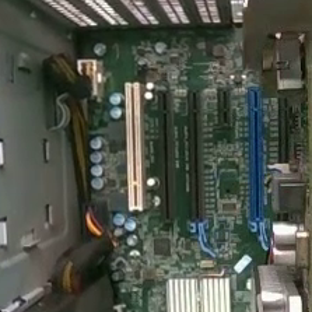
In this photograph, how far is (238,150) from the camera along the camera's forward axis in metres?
0.38

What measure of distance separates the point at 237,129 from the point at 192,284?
0.11 meters

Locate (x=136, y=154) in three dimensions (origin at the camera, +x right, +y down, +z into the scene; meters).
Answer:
(-0.012, -0.001, 0.377)

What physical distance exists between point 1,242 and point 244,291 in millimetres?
172

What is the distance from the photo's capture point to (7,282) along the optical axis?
281 mm

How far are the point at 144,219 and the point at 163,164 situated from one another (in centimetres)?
4.0

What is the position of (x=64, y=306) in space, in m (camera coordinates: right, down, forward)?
(-0.046, 0.078, 0.291)

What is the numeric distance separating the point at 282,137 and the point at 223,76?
0.06 meters

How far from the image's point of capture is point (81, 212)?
386 mm

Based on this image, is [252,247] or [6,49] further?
[252,247]

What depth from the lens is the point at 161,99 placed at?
15.04 inches

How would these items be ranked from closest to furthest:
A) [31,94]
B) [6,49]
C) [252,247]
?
[6,49], [31,94], [252,247]

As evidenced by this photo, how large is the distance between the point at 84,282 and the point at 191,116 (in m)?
0.13

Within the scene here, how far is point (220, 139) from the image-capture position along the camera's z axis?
0.38 m

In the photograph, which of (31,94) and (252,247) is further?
(252,247)

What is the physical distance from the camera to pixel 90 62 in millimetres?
371

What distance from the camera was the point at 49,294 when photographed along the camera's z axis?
317mm

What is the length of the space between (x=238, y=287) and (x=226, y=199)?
0.06 metres

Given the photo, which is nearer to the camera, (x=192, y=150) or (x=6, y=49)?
(x=6, y=49)

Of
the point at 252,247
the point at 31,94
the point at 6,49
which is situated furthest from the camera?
the point at 252,247

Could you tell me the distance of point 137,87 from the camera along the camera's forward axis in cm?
37.6

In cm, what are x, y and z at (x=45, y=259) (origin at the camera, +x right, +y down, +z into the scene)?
(-6.2, 6.0, 32.9)

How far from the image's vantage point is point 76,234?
0.38 metres
